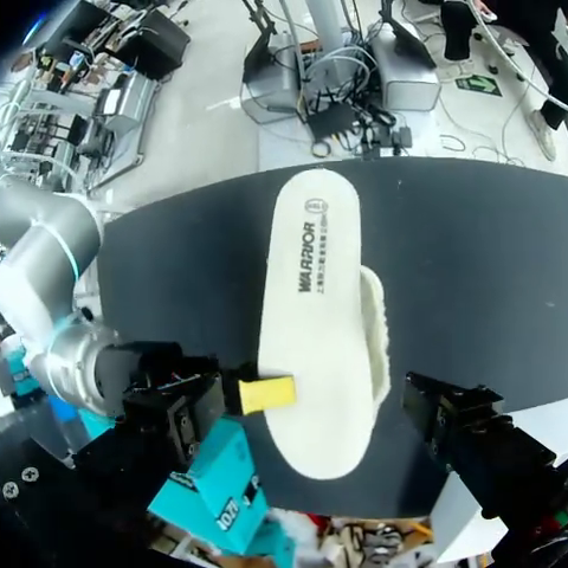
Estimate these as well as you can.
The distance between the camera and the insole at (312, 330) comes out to 17.5 cm.
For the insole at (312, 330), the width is 7.2 cm.
